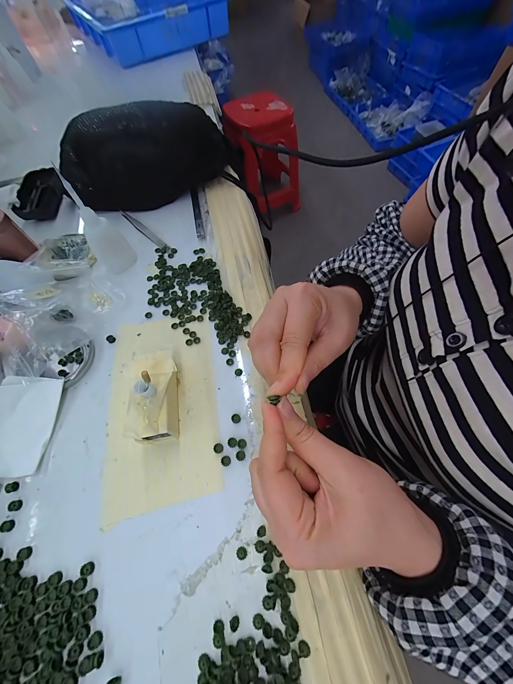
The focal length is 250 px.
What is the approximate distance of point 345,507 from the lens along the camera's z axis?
14.0 centimetres

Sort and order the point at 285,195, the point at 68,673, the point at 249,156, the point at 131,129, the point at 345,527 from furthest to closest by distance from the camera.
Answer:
the point at 285,195 > the point at 249,156 > the point at 131,129 > the point at 68,673 > the point at 345,527

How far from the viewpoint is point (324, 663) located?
0.547ft

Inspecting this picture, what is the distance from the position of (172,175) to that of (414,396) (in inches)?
17.40

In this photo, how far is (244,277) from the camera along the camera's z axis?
1.075ft

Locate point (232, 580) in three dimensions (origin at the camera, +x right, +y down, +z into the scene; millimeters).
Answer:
(-18, 183, 195)

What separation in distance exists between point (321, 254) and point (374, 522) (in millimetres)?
1664

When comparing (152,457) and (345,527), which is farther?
(152,457)

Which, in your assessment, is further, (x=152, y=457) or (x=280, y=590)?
(x=152, y=457)

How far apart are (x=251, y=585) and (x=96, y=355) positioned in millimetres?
264

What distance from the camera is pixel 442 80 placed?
165.2cm

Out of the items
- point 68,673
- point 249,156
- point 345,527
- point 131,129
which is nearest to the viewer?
point 345,527

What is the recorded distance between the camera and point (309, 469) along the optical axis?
160 mm

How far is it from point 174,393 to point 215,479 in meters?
0.092

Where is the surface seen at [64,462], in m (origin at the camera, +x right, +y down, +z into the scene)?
(-0.182, 0.114, 0.240)

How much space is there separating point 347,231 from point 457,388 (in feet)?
5.435

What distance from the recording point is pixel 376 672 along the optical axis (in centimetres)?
16.7

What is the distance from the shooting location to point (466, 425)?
6.44 inches

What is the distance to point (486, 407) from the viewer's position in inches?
6.02

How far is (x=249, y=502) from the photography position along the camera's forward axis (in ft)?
0.716

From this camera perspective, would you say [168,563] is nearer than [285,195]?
Yes

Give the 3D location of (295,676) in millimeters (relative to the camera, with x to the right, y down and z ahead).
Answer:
(26, 221, 167)

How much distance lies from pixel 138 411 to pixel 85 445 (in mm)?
76
